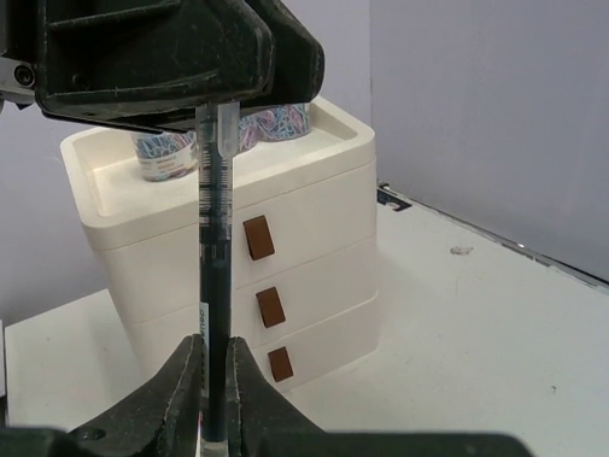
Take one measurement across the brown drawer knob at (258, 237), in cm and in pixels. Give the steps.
Actual span ≈ 3.6 cm
Opposite edges: (254, 219), (264, 257)
Span in pixels = √((264 - 254)² + (257 - 219)²) = 39 px
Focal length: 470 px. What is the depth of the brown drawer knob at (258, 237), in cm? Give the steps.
Depth = focal length · actual span / span in pixels = 470 · 3.6 / 39 = 43.4 cm
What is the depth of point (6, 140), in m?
0.650
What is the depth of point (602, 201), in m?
0.570
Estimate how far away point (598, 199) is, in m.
0.573
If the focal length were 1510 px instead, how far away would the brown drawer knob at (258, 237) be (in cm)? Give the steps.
Depth = focal length · actual span / span in pixels = 1510 · 3.6 / 39 = 139.4 cm
